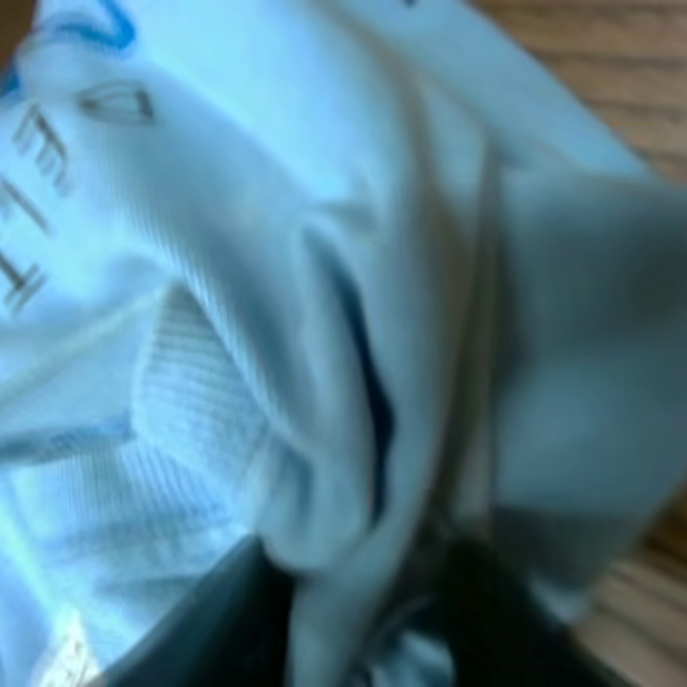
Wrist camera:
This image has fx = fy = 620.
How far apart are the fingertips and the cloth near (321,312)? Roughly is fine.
4 cm
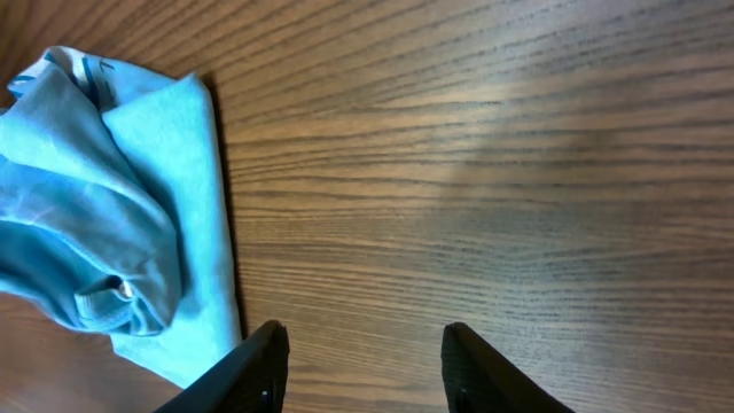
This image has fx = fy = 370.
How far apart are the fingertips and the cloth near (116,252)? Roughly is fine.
19 cm
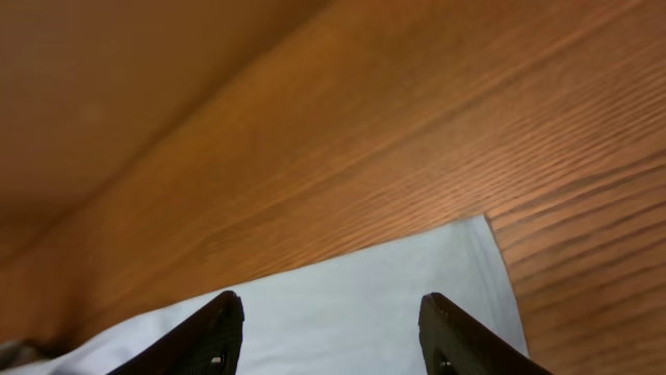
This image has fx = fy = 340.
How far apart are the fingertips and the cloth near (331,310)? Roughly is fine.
19 cm
